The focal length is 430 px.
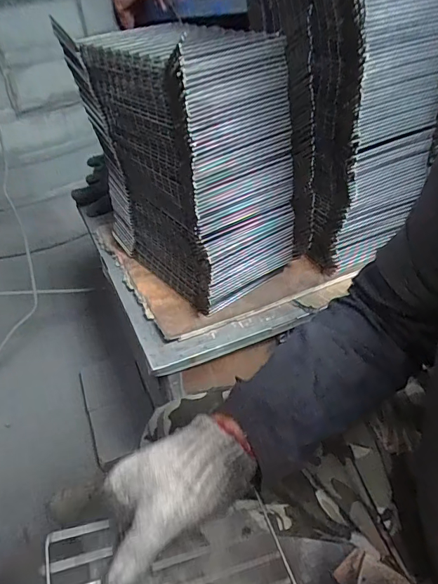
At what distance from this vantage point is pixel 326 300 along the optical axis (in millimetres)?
731

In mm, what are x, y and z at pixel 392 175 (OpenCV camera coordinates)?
(292, -196, 715)

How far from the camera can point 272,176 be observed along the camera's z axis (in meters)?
0.65

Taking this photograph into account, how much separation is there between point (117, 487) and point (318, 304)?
48.0 cm

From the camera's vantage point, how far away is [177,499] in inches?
12.47

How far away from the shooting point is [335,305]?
447 millimetres

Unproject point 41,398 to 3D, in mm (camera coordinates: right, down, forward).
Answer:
(-481, 288, 1155)

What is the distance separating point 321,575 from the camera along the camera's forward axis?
0.82 m

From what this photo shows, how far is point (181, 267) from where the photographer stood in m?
0.69

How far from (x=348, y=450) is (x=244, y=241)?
33.1 cm

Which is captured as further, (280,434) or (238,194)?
(238,194)

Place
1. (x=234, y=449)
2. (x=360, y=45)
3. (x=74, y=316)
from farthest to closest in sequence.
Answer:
(x=74, y=316) → (x=360, y=45) → (x=234, y=449)

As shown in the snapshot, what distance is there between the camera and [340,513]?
48.9 cm

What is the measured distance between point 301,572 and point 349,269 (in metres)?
0.59

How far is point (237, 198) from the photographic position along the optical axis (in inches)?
24.46

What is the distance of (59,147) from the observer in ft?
4.71

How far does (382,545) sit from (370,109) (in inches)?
22.18

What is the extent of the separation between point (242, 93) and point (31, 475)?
104.2 centimetres

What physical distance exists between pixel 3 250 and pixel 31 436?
0.77 m

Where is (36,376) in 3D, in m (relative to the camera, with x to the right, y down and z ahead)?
(-0.509, 0.236, 1.186)

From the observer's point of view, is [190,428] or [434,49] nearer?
[190,428]

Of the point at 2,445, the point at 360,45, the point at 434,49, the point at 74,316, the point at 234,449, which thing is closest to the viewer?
the point at 234,449

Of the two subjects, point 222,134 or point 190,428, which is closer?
point 190,428
